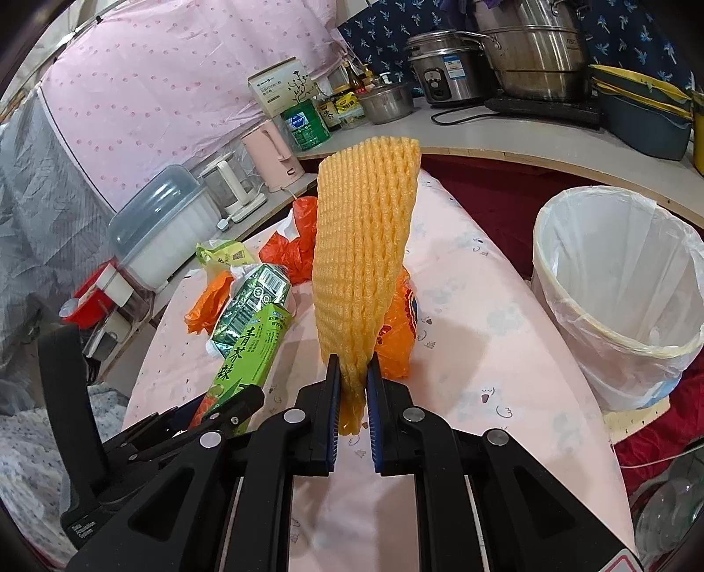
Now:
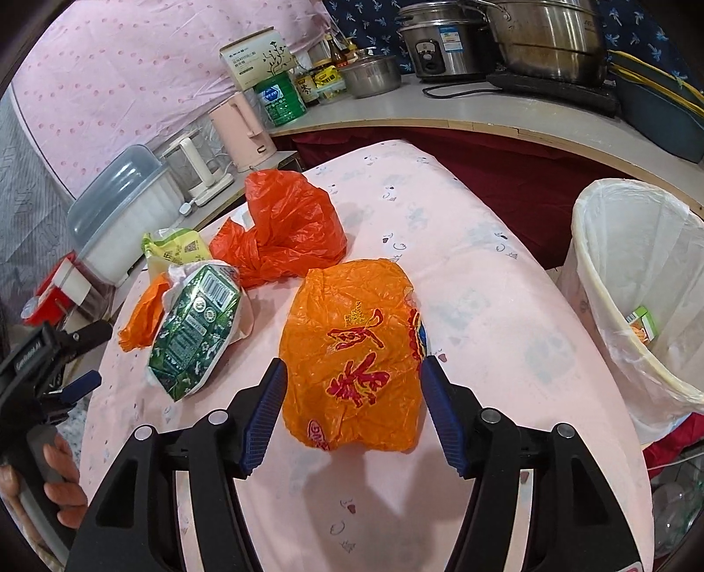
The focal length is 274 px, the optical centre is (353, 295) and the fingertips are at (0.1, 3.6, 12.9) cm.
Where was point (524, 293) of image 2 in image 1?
[490, 279]
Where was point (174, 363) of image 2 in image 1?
[235, 336]
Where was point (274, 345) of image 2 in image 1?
[313, 324]
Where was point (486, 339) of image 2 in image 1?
[460, 309]
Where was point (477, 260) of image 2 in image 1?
[459, 258]
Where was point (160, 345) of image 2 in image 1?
[224, 323]
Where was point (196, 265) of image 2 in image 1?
[251, 266]
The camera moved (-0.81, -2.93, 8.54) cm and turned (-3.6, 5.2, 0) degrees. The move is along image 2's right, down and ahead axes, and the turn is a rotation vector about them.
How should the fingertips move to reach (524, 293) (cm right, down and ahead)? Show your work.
Same point in image 1: (490, 279)
Lens distortion: too large to triangulate
Depth ≈ 16.0 cm
Right of the camera ≈ 11.6 cm
Down from the camera ≈ -0.1 cm
Offset = (right, down, depth) - fingertips = (11.6, -0.1, 16.0) - (0.1, 3.6, 12.9) = (11.5, -3.7, 3.1) cm
Would the fingertips close on that exact spot? no
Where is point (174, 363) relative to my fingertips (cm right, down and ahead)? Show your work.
Same point in image 1: (235, 336)
Lens distortion: too large to triangulate
Depth ≈ 19.0 cm
Right of the camera ≈ -15.2 cm
Down from the camera ≈ 5.7 cm
Offset = (right, down, depth) - fingertips = (-15.2, 5.7, 19.0) - (0.1, 3.6, 12.9) = (-15.3, 2.1, 6.1) cm
Would the fingertips close on that exact spot? no
